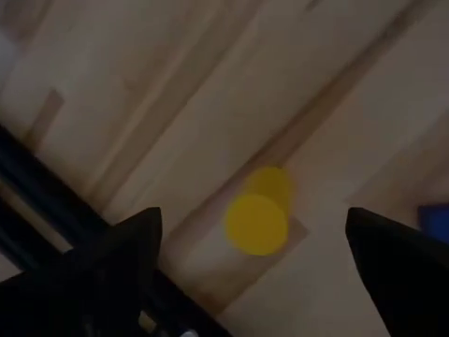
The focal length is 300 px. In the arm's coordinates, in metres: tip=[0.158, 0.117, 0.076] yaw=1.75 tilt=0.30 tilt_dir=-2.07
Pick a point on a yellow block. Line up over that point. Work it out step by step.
Yellow block: pixel (256, 220)
Spot straight below the gripper: (265, 208)
Offset right in the picture ≈ -0.004 m
Offset up in the picture ≈ -0.005 m
Picture right, in the arm's axes = (cos(yaw), sin(yaw)) = (cos(1.75), sin(1.75)) = (-0.178, 0.984)
Picture up, in the arm's axes = (-sin(yaw), cos(yaw)) = (-0.984, -0.178)
Move = offset right × picture right + offset up × picture up = -0.004 × (-0.178, 0.984) + (-0.005) × (-0.984, -0.178) = (0.006, -0.003) m
Target = tip + move = (0.158, 0.117) + (0.006, -0.003) = (0.164, 0.114) m
Distance to move = √(0.006² + (-0.003)²) = 0.007 m
Lined up before moving (within 0.02 m)? 0.007 < 0.02, so yes
